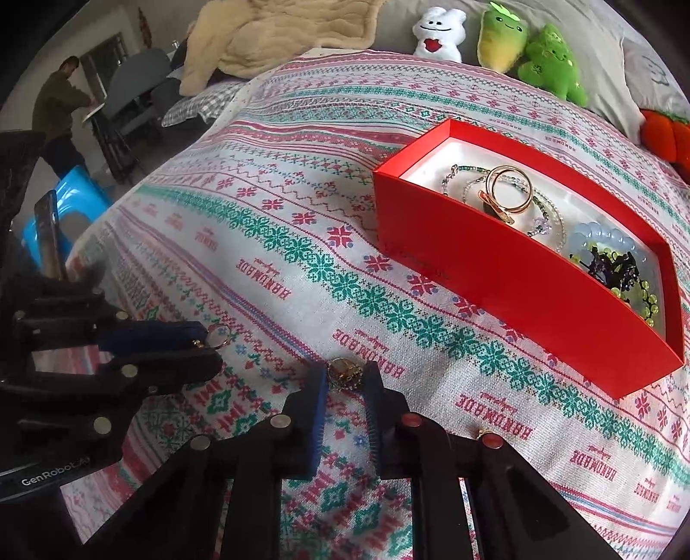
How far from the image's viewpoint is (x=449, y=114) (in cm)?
21.1

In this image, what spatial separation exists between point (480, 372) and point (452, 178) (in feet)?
0.348

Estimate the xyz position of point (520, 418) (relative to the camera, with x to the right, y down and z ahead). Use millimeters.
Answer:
(81, 54, 96)

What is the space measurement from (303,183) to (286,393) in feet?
0.480

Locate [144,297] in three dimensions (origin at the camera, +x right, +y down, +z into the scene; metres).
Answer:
(-0.152, -0.004, 0.159)

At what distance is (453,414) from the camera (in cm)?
10.4

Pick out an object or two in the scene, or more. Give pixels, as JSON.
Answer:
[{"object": "gold bangle", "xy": [509, 189]}]

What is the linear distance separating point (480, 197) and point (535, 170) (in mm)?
62

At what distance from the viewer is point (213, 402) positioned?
11.4 centimetres

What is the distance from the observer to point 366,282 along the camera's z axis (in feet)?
0.477

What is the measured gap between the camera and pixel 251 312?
0.452ft

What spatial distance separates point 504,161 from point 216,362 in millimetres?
202

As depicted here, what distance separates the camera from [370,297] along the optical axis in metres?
0.140

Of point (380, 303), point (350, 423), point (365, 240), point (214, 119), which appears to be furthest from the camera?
point (214, 119)

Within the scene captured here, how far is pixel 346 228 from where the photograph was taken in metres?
0.159

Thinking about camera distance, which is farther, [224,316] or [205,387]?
[224,316]

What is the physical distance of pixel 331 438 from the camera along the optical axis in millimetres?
107

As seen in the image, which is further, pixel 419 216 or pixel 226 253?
pixel 226 253
